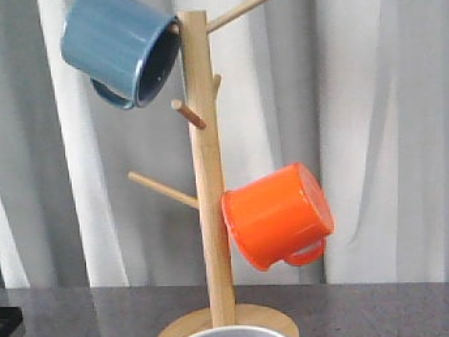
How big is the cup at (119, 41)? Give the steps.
Physical size ≈ 8.2 cm
Endpoints: (98, 92), (137, 1)
Size in the image = √((137 − 98)² + (92 − 1)²) = 99 px
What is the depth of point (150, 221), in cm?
73.5
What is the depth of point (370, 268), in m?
0.682
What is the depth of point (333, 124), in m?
0.630
